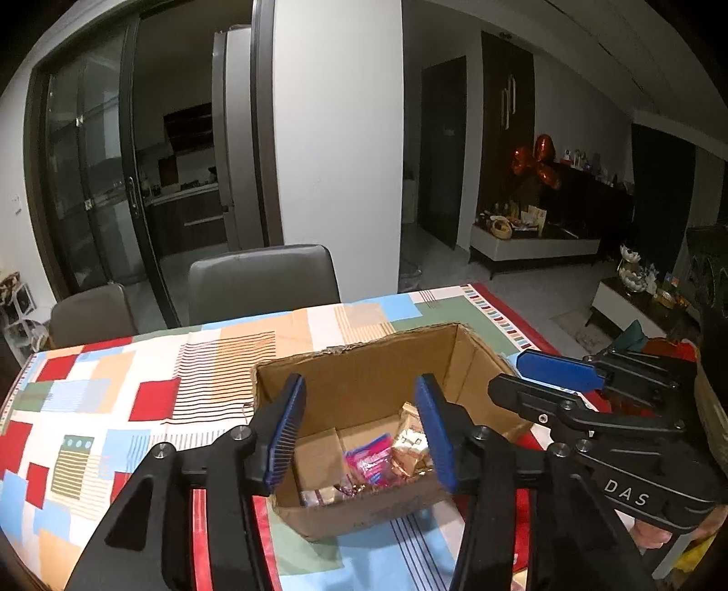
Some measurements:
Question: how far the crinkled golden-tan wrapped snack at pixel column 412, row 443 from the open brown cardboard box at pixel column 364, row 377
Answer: That's roughly 3.8 inches.

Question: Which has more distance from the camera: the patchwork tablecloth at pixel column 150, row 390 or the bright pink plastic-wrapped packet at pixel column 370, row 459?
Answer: Farther: the patchwork tablecloth

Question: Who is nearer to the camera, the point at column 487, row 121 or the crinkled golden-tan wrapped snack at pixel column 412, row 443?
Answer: Going with the crinkled golden-tan wrapped snack at pixel column 412, row 443.

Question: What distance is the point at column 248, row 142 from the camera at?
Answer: I'd estimate 41.4 inches.

